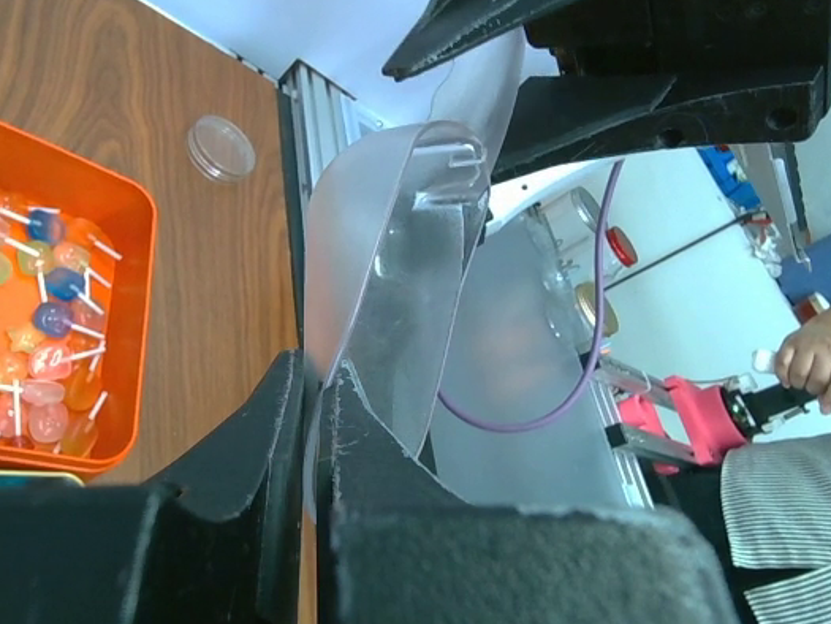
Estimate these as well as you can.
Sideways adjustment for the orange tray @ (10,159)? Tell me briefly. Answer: 0.19 m to the left, more or less.
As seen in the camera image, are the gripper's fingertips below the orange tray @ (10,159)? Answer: Yes.
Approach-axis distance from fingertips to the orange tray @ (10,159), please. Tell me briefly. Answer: About 0.21 m, forward only.
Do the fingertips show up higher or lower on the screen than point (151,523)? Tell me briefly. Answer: The fingertips are higher in the picture.
